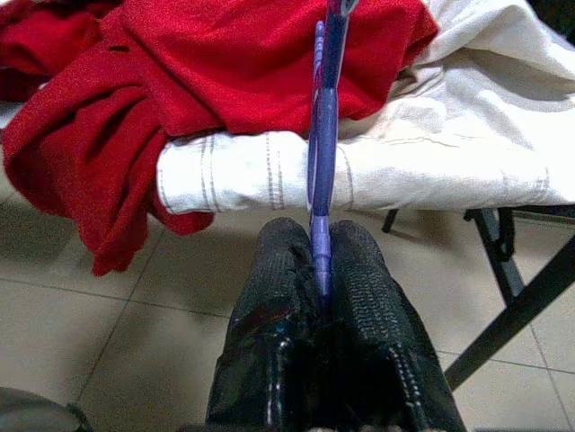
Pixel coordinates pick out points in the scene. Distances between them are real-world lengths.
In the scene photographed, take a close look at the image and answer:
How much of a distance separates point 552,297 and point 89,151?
51.7 centimetres

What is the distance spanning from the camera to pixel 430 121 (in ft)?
1.034

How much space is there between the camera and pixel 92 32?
0.958 feet

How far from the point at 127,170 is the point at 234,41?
12.1 centimetres

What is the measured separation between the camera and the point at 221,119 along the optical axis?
10.00 inches

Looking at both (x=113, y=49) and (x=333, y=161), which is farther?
(x=113, y=49)

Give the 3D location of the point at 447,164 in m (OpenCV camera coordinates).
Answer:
(0.108, -0.029, 0.243)

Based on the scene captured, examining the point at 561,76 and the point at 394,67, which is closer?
the point at 394,67

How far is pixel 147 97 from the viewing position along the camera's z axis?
0.265 metres

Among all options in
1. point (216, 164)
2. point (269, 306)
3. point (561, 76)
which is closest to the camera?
point (269, 306)

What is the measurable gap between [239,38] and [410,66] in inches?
6.75

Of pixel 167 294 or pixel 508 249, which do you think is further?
pixel 167 294

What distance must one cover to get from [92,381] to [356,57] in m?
0.895

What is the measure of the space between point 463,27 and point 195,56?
0.230 meters

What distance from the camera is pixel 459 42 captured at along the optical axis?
0.320 m

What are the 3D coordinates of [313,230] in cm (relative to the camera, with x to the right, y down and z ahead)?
(0.6, 0.5, 8.3)

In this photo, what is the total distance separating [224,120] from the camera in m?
0.241

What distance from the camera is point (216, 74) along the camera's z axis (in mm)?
248

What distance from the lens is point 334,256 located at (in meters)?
0.078

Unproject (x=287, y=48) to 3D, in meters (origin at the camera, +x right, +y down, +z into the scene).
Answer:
(0.001, -0.110, 0.249)

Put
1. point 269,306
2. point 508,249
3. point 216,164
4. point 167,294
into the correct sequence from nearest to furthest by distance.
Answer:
1. point 269,306
2. point 216,164
3. point 508,249
4. point 167,294

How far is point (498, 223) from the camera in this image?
58.1 centimetres
